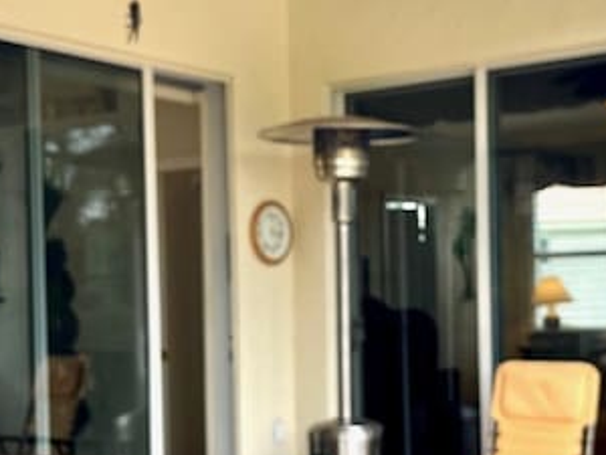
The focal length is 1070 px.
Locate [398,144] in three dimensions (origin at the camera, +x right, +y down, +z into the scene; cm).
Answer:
(48, -41, 540)

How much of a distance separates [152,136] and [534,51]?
5.87 feet

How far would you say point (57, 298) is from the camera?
4.61 metres

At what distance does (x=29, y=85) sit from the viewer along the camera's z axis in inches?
180

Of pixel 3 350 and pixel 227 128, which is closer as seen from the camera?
pixel 3 350

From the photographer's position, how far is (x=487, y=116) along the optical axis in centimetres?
507

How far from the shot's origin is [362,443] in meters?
4.88

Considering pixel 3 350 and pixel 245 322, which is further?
pixel 245 322

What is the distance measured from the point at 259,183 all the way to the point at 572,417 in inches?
79.1

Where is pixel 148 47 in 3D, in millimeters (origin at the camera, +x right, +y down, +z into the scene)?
(-693, -805, 4972)

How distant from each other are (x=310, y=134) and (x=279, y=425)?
5.14 ft

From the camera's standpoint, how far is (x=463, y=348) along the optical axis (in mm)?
5148

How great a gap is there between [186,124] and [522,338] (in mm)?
2681

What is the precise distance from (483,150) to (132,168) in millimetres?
1634

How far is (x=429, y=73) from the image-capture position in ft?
17.3

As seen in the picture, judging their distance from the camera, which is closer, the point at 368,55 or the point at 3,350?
the point at 3,350

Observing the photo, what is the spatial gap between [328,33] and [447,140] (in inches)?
34.4

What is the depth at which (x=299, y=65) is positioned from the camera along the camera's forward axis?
570cm

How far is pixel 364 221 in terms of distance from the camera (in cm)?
551

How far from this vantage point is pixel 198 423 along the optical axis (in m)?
6.75

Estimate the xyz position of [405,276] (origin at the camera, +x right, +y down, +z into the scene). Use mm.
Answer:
(516, 245, 5380)
